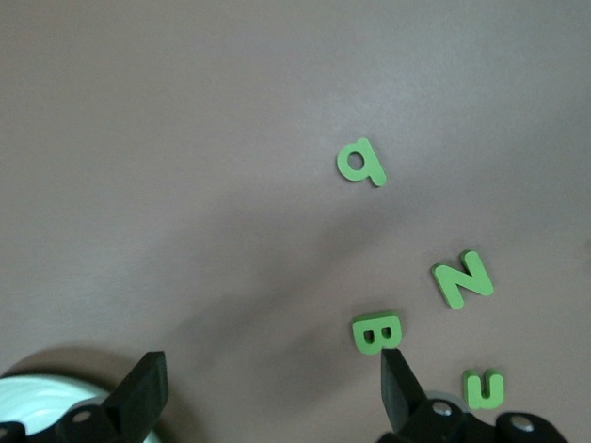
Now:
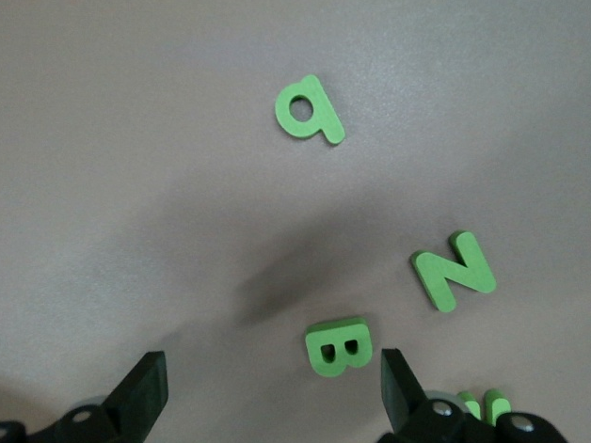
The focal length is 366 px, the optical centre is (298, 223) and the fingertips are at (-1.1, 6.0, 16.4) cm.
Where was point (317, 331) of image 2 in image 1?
[361, 320]
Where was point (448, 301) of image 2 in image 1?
[458, 301]
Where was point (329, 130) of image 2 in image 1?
[375, 176]
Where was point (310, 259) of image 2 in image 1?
[357, 267]
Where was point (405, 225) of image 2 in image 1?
[427, 244]
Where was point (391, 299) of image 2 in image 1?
[416, 298]
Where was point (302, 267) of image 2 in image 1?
[351, 273]
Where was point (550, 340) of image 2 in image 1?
[535, 332]
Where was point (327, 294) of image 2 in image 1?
[369, 293]
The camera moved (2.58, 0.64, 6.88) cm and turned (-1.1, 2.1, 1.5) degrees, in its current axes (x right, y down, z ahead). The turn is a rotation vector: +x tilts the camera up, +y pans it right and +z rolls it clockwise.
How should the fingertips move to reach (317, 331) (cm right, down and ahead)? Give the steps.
In image 1: (361, 320)
Lens distortion: small
With the camera's turn undone = (361, 320) rotated by (1.1, -2.1, -1.5) degrees = (349, 311)
Parallax in x = 349 - 317 = 32 px
Pixels from centre = 349 - 298 = 51 px
Depth = (focal length · move right - pixels from centre · move ahead) / parallax = (366 · 2.58 - 51 · 6.88) / 32 = (944.28 - 350.88) / 32 = 593.4 / 32 = 18.5 cm
Right of the camera = (x - centre x) · depth / focal length = (317 - 298) · 18.5 / 366 = 1.0 cm
Down from the camera = (y - centre y) · depth / focal length = (331 - 223) · 18.5 / 366 = 5.5 cm
From the fingertips = (right, down, depth) - fingertips = (1.0, 5.5, 18.5) - (-1.1, 6.0, 16.4) = (2.1, -0.5, 2.1) cm
Would the fingertips close on that exact spot? no
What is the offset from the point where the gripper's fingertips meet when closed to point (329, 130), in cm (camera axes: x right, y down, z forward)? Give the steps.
In image 1: (375, 176)
Lens distortion: small
With the camera's turn undone = (375, 176) rotated by (1.1, -2.1, -1.5) degrees = (360, 167)
Parallax in y = 167 - 130 = 37 px
Pixels from centre = 167 - 223 = -56 px
Depth = (focal length · move down - pixels from centre · move ahead) / parallax = (366 · 0.64 - (-56) · 6.88) / 37 = (234.24 - (-385.28)) / 37 = 619.52 / 37 = 16.7 cm
Right of the camera = (x - centre x) · depth / focal length = (329 - 298) · 16.7 / 366 = 1.4 cm
Down from the camera = (y - centre y) · depth / focal length = (130 - 223) · 16.7 / 366 = -4.2 cm
From the fingertips = (right, down, depth) - fingertips = (1.4, -4.2, 16.7) - (-1.1, 6.0, 16.4) = (2.5, -10.2, 0.3) cm
Would the fingertips close on that exact spot? no
